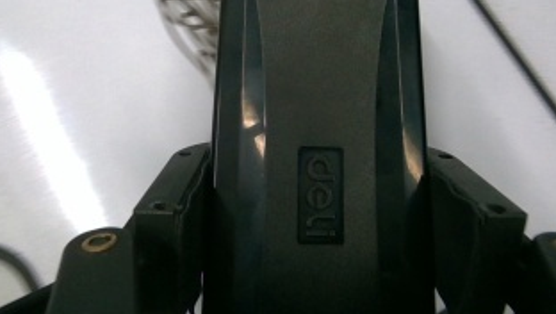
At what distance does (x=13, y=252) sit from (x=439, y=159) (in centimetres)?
11.4

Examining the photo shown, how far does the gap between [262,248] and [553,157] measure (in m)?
0.100

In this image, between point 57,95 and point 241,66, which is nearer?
point 241,66

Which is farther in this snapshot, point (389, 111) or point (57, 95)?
point (57, 95)

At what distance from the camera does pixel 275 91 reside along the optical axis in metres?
0.080

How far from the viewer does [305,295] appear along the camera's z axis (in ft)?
0.240

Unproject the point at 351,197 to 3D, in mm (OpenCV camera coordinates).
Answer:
(14, 8, 77)

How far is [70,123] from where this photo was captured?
0.373 ft

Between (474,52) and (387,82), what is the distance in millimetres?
62

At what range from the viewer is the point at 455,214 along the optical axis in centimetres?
6.9

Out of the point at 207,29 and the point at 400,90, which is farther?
the point at 207,29

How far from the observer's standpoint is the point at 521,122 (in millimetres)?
121

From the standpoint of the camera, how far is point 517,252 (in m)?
0.063

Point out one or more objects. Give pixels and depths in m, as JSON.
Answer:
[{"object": "black Deli eraser", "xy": [316, 107], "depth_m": 0.080}]

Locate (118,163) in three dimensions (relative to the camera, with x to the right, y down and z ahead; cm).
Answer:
(-4.7, 0.2, 11.2)

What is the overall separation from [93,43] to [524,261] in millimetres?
123

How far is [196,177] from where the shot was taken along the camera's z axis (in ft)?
0.250

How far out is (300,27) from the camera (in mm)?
82
